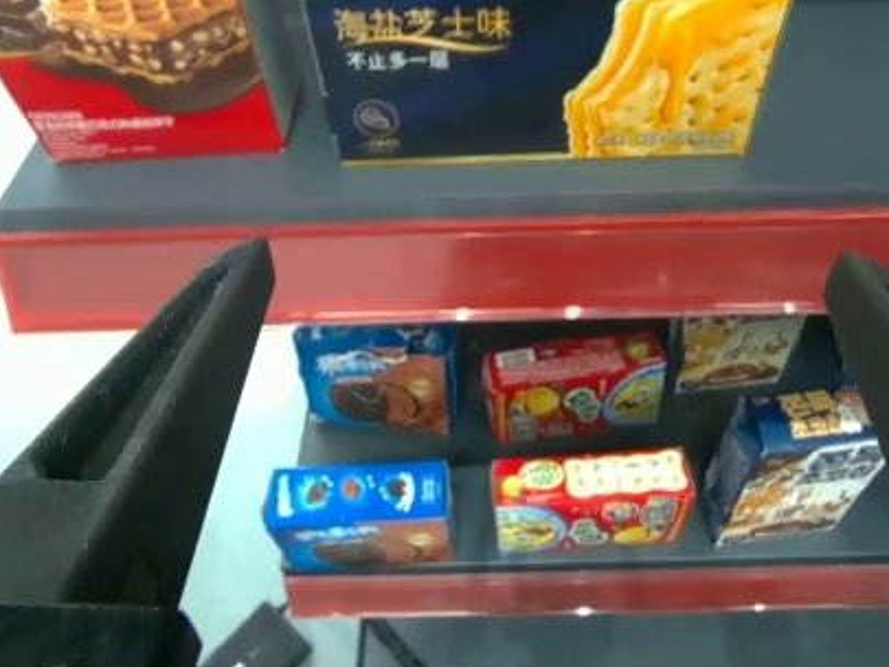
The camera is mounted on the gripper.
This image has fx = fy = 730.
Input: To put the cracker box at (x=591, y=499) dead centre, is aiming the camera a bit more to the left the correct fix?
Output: no
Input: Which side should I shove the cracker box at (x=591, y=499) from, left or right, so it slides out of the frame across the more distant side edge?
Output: right
